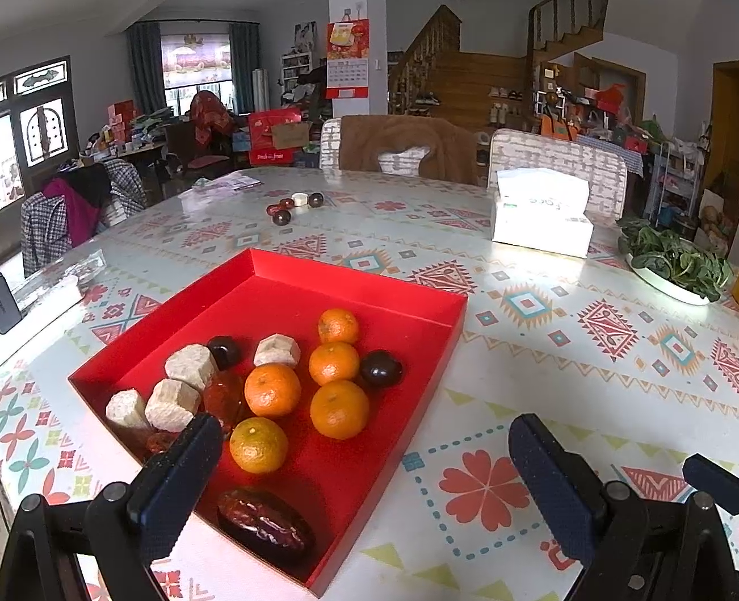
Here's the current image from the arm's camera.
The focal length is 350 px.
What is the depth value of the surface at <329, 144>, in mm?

Looks like 996 mm.

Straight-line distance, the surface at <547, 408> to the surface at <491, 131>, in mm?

About 3580 mm, straight-line.

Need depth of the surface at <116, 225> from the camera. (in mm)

Estimated at 596 mm.

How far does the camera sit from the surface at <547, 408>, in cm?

The depth is 21.6 cm.

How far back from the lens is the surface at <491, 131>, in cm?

310.5 cm, roughly.

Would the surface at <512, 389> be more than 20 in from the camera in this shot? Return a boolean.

False

